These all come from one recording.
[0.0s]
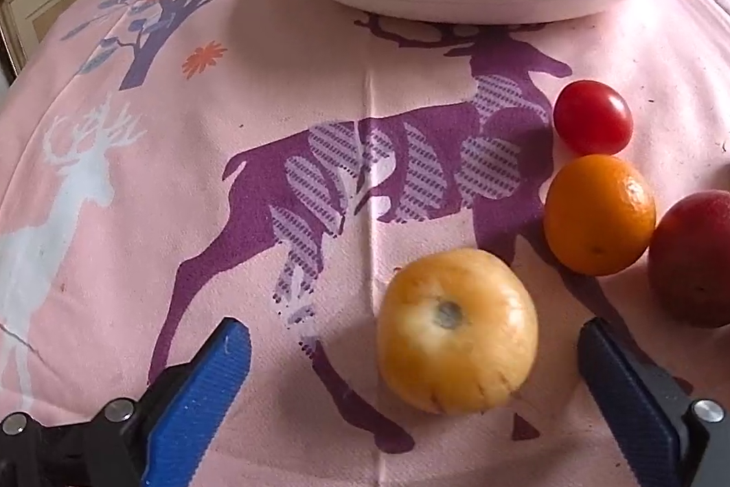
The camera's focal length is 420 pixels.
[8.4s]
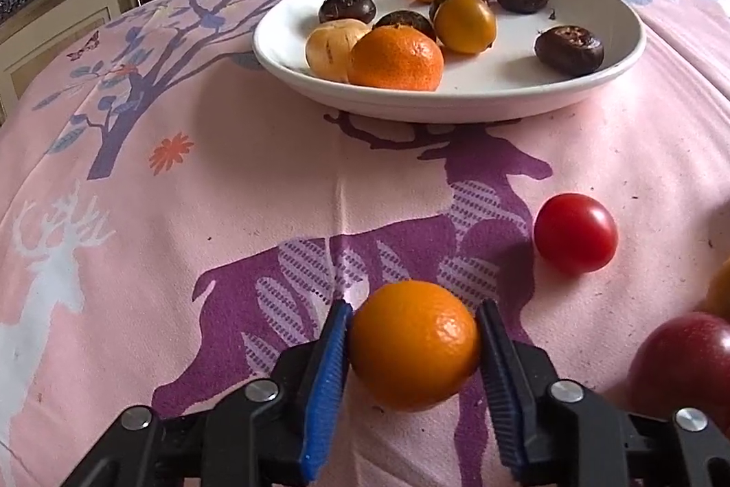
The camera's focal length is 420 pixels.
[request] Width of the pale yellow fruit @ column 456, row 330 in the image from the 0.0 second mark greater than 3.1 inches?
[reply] No.
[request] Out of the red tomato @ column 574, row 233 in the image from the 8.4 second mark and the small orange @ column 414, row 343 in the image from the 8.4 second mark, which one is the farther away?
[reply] Between the red tomato @ column 574, row 233 in the image from the 8.4 second mark and the small orange @ column 414, row 343 in the image from the 8.4 second mark, the greater distance from the camera belongs to the red tomato.
